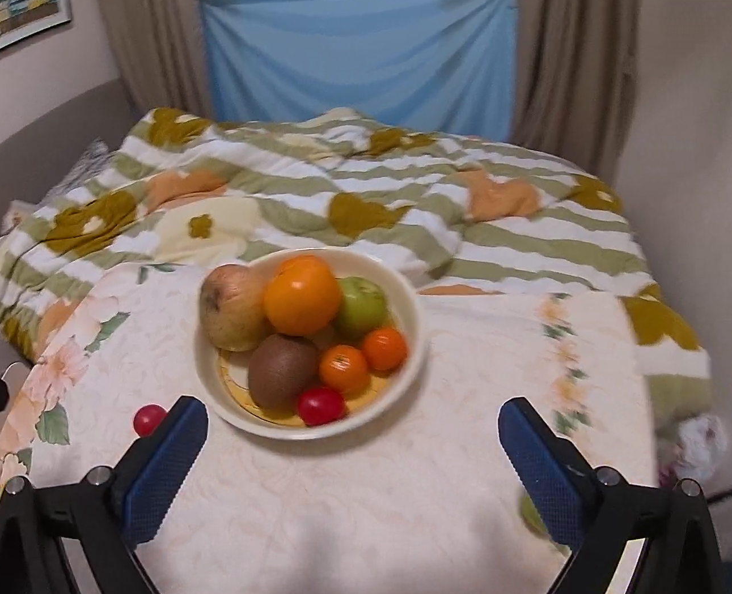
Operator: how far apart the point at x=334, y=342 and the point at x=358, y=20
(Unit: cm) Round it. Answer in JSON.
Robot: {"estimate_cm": 137}
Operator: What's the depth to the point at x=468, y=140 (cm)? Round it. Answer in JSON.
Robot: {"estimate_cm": 107}
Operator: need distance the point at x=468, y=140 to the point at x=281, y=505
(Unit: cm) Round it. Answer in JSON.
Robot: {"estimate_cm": 118}
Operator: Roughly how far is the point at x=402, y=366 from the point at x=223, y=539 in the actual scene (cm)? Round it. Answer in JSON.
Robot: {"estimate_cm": 19}
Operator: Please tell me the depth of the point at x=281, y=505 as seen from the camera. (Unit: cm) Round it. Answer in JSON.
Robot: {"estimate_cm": 21}
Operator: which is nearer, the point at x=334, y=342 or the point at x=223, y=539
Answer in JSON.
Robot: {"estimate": "point at x=223, y=539"}
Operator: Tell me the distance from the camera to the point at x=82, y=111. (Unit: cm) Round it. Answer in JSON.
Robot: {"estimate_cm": 94}
